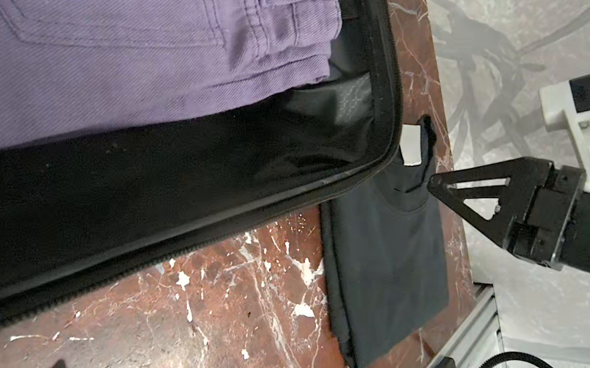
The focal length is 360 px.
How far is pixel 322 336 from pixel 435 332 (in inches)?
9.64

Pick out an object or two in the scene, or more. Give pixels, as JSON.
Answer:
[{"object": "luggage", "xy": [65, 206]}]

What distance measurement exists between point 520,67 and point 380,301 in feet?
1.423

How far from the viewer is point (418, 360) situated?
1.605ft

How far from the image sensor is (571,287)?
636 millimetres

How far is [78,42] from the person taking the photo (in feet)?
0.517

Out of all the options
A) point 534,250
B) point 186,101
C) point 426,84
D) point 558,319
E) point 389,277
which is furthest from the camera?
point 558,319

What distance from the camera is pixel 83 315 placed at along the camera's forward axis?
19.9 cm

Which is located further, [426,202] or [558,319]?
[558,319]

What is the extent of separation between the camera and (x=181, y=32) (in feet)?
0.656

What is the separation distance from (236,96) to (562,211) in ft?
0.784

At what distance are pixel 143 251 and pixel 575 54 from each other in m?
0.673

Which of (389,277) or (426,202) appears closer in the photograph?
(389,277)

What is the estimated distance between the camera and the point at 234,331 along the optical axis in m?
0.279

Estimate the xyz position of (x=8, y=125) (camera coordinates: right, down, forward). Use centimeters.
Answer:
(-11.9, -2.3, 13.6)

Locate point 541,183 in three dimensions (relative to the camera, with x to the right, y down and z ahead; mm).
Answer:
(175, -1, 292)

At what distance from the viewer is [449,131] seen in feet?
2.304

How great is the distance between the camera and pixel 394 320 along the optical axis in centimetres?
45.4
